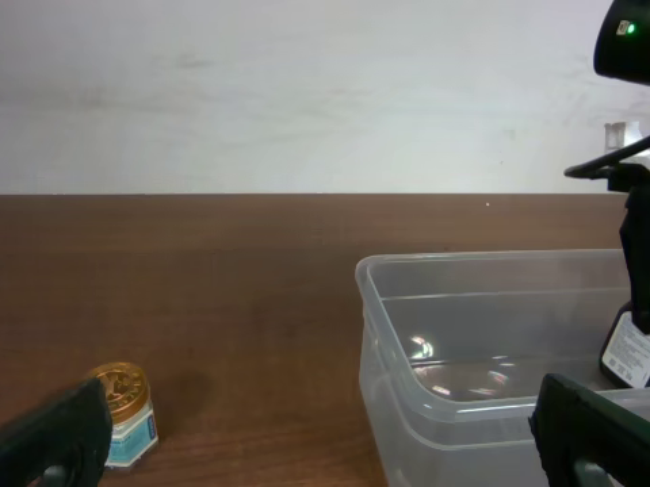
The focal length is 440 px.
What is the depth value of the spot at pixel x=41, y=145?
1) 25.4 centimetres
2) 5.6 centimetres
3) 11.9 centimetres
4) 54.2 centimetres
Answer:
4) 54.2 centimetres
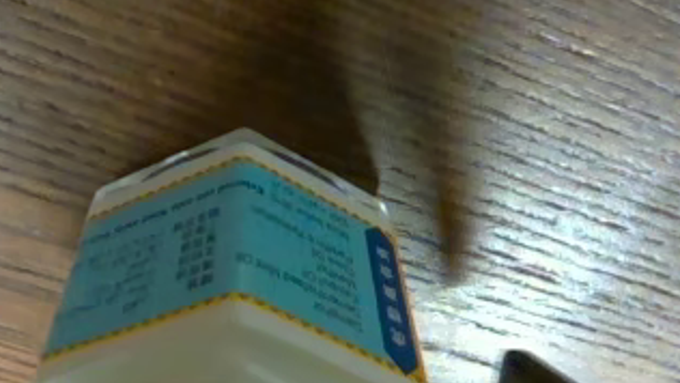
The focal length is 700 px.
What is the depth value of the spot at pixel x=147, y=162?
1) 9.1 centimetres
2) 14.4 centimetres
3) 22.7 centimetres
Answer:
1) 9.1 centimetres
